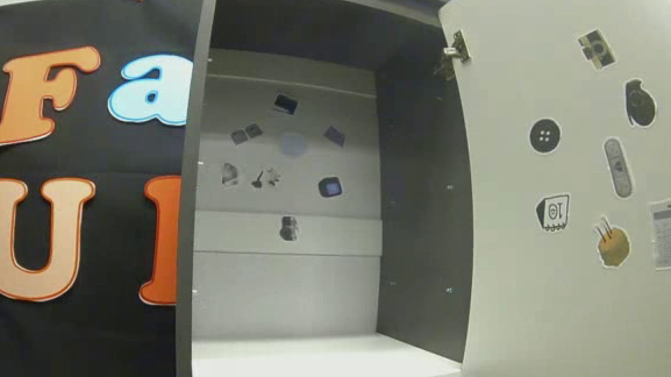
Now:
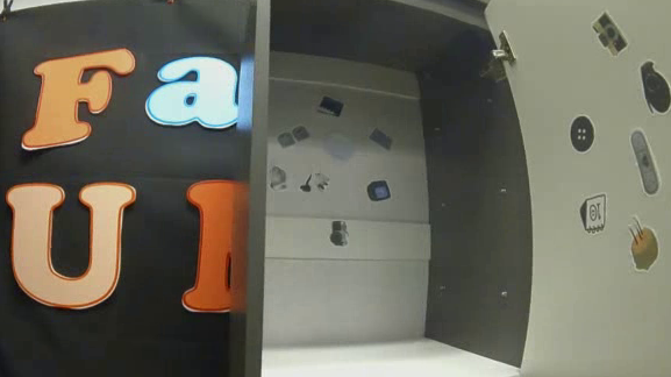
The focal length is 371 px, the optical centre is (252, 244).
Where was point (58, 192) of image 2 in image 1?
[21, 187]
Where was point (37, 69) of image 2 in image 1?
[6, 66]
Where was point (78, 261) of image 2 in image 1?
[39, 254]
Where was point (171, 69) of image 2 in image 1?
[135, 66]
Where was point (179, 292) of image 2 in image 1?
[136, 285]
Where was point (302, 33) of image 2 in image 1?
[256, 32]
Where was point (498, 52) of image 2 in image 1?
[449, 50]
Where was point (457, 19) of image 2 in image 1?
[413, 18]
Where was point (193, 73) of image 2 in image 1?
[156, 71]
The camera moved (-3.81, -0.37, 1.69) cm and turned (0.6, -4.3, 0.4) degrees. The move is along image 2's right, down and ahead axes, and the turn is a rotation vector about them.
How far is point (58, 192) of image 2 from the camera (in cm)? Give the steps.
Same point in image 1: (21, 187)
Lens distortion: too large to triangulate
Depth by eye: about 76.8 cm
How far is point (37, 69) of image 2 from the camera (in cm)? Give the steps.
Same point in image 1: (6, 66)
Lens distortion: too large to triangulate
Depth by eye: about 79.3 cm
